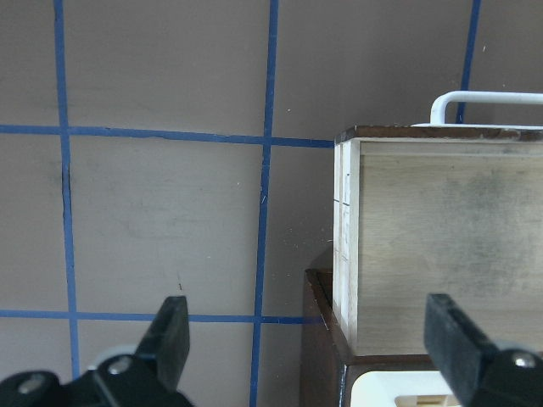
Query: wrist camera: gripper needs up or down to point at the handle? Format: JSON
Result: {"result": "up"}
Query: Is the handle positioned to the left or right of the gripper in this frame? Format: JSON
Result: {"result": "right"}
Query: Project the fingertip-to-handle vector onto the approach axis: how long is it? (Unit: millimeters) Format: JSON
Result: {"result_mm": 225}
